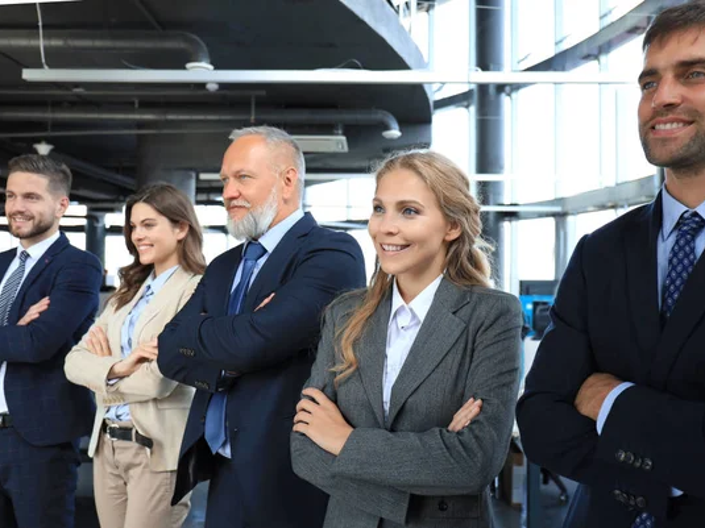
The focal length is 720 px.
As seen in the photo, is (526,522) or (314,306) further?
(526,522)

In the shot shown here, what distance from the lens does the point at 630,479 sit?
1.22 meters

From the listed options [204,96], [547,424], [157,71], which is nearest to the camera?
[547,424]

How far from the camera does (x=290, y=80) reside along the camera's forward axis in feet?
19.3

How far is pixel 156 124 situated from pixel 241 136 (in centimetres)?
953

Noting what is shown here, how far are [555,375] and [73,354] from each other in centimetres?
186

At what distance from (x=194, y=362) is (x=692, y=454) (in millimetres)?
1384

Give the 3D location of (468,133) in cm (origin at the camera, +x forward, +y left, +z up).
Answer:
(970, -157, 176)

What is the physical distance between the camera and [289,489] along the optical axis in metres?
2.01

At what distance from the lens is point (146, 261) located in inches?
108

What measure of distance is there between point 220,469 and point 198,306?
20.4 inches

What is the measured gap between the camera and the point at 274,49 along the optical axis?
8355 mm

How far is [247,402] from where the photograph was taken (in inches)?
80.2

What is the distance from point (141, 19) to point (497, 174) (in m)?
4.86

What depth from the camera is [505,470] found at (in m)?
5.40

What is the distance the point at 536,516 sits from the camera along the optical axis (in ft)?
14.1

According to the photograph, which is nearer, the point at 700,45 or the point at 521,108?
the point at 700,45

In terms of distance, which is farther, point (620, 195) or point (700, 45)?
point (620, 195)

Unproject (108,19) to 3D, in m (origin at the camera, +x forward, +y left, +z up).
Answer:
(7.44, 2.51, 2.52)

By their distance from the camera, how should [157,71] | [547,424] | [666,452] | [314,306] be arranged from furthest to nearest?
1. [157,71]
2. [314,306]
3. [547,424]
4. [666,452]

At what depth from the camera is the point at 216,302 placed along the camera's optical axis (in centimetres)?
225

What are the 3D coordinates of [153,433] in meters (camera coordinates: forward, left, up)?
(2.47, 0.68, -0.58)

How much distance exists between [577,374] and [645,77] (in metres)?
0.58
